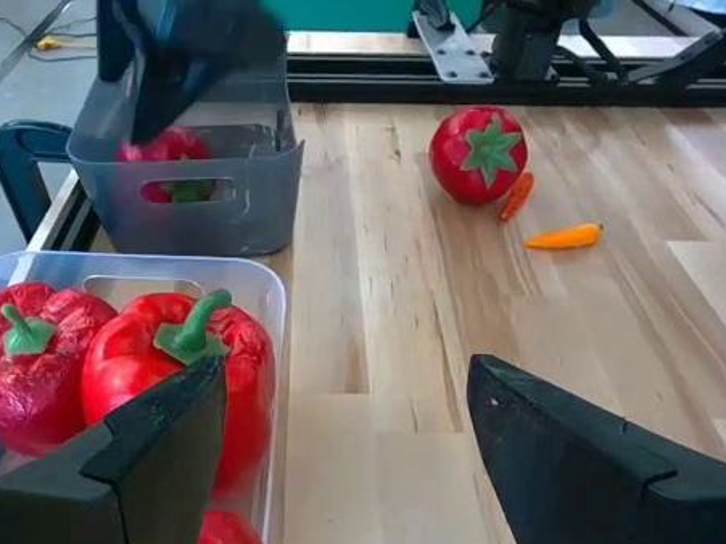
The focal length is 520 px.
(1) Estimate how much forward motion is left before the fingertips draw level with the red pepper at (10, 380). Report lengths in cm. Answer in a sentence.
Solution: The axial distance from the jaws to the red pepper at (10, 380) is 7.5 centimetres.
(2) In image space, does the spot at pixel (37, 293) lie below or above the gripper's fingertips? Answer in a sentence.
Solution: The spot at pixel (37, 293) appears above the gripper's fingertips in the frame.
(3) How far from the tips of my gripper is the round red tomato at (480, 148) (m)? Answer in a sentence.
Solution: The round red tomato at (480, 148) is located 0.291 metres from the end effector's fingertips.
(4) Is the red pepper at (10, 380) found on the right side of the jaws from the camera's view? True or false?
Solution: False
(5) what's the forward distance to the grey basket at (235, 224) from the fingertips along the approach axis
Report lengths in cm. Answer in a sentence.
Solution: In the pointing direction, the distance still to close between the jaws and the grey basket at (235, 224) is 22.1 centimetres.
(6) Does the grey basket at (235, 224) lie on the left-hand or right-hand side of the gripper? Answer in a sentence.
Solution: With the gripper as reference, the grey basket at (235, 224) sits to the left.
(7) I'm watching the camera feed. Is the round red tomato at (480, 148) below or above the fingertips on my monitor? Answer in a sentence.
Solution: The round red tomato at (480, 148) appears above the fingertips in the 2D image.
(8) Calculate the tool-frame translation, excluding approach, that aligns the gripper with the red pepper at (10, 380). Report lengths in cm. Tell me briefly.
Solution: Move 12.2 centimetres to the left and 4.3 centimetres down.
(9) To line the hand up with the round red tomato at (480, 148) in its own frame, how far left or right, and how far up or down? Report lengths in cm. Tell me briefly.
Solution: You'd move 10.7 centimetres to the right and 2.5 centimetres up.
